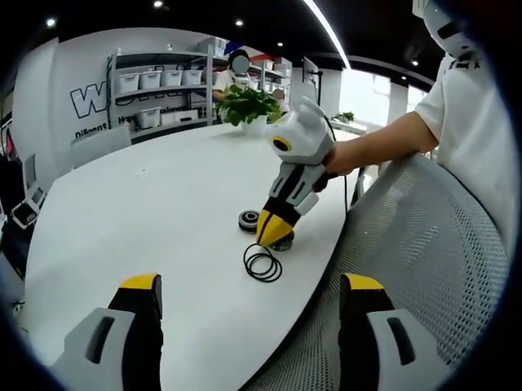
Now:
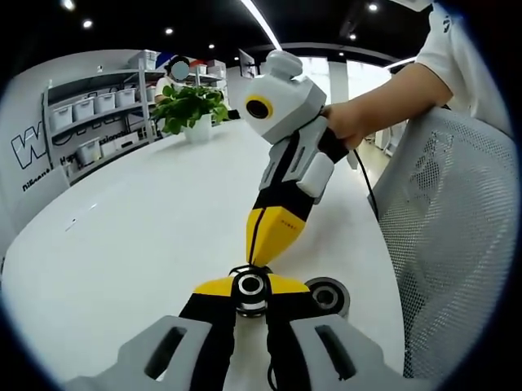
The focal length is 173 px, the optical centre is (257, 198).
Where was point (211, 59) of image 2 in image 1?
[279, 56]
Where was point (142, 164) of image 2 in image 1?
[202, 143]
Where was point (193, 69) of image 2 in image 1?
[260, 63]
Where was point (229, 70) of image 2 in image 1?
[295, 70]
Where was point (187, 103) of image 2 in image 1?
[247, 103]
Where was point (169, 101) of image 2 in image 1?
[233, 97]
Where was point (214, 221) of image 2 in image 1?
[246, 191]
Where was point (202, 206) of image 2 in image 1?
[241, 182]
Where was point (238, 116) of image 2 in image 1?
hidden
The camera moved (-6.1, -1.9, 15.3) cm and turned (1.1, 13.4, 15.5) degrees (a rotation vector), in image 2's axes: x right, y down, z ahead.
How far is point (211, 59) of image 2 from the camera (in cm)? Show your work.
In image 1: (279, 56)
Lens distortion: too large to triangulate
Depth by eye ≈ 355.3 cm
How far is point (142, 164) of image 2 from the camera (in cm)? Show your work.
In image 1: (202, 143)
Lens distortion: too large to triangulate
Depth by eye ≈ 55.9 cm
